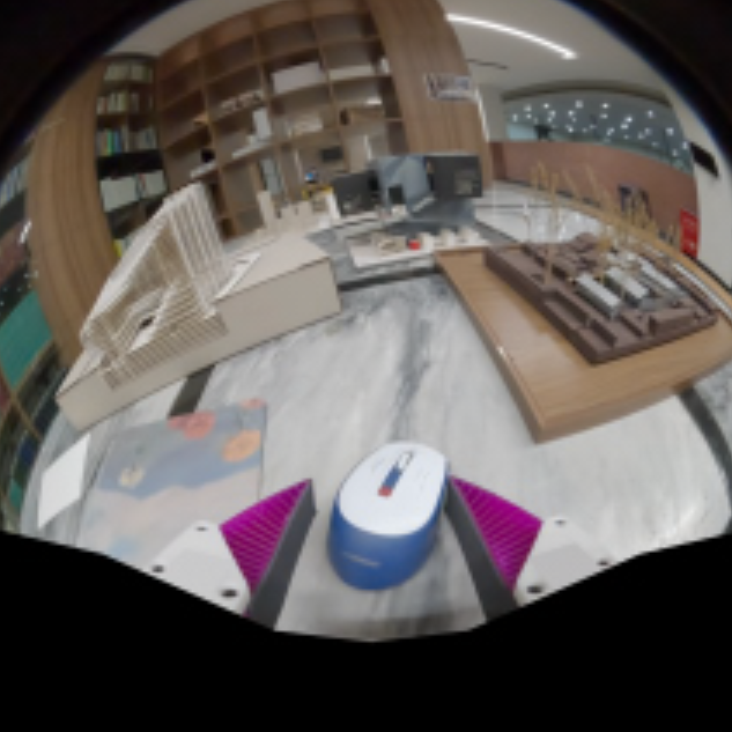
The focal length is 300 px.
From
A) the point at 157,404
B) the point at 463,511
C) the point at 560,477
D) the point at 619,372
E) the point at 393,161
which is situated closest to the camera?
the point at 463,511

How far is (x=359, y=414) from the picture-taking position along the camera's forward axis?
0.28m

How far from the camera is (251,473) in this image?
238mm

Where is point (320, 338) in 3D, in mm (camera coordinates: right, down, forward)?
(-59, -37, 396)

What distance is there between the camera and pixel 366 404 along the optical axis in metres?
0.28

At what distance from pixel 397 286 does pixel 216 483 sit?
0.39 metres

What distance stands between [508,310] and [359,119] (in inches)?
115.78

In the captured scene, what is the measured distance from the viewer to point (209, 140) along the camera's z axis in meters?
2.42

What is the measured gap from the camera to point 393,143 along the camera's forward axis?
2409 millimetres

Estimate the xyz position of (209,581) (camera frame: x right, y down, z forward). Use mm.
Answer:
(-48, 65, 64)

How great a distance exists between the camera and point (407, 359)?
326 mm

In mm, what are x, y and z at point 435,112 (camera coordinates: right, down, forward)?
(577, -2161, 1835)

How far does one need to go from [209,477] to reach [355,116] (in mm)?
3128

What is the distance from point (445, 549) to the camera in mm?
162

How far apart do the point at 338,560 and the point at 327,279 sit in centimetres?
34.5

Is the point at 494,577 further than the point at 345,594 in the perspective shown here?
No

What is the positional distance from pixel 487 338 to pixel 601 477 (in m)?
0.19

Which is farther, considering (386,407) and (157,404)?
(157,404)

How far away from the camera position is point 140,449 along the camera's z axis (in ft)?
0.94

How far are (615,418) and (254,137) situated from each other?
292.0 cm

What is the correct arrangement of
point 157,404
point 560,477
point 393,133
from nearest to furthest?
point 560,477 → point 157,404 → point 393,133

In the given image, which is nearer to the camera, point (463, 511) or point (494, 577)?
point (494, 577)

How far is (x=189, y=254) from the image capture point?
1.085 ft
